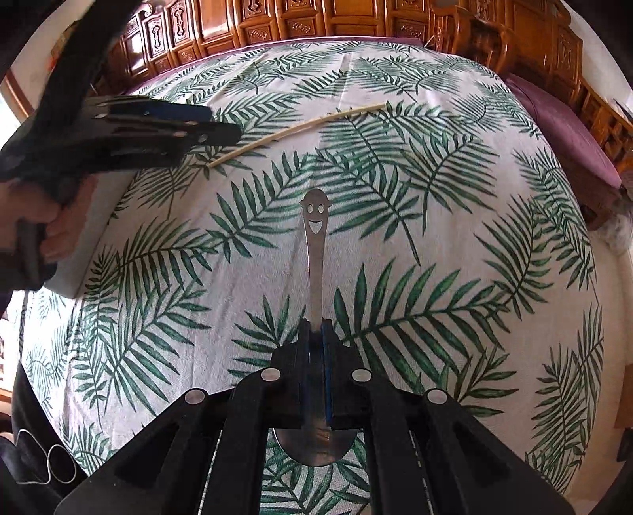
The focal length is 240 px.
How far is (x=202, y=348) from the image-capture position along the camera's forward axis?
0.138 meters

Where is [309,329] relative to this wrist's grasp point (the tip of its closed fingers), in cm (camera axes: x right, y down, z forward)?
(-0.4, -0.6, -1.1)

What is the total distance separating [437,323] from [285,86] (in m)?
0.330

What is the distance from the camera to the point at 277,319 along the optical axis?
140mm

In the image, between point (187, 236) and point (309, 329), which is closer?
point (309, 329)

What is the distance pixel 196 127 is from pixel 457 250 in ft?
0.616

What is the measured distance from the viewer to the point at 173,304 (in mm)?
153

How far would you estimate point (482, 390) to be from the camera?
106 mm

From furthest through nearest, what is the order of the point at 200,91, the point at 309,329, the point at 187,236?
1. the point at 200,91
2. the point at 187,236
3. the point at 309,329

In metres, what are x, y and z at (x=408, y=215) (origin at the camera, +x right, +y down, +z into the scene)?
(0.065, -0.036, 0.158)

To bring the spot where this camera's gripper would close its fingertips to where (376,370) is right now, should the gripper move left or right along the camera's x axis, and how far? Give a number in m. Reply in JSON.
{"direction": "right", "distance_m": 0.032}

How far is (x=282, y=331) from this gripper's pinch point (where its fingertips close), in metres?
0.022

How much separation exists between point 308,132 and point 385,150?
7.6cm

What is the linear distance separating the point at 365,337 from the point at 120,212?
282 mm

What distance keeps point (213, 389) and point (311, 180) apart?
164 millimetres

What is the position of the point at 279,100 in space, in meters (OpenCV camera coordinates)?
(-0.044, -0.205, 0.245)

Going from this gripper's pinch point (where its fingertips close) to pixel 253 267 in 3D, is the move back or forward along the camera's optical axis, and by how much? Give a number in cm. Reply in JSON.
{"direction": "forward", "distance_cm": 2.7}

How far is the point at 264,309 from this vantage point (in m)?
0.144

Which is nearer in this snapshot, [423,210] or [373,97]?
[423,210]

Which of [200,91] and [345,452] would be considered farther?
[200,91]

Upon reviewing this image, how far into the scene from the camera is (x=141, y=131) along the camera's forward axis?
0.272 feet

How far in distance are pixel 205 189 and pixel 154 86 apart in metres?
0.626

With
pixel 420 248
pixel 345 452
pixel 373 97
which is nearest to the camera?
pixel 345 452

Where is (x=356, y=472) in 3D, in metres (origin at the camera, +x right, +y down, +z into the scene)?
(0.023, 0.113, 0.098)

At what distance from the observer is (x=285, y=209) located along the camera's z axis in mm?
172

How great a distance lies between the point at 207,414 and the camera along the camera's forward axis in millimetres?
62

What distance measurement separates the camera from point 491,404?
101mm
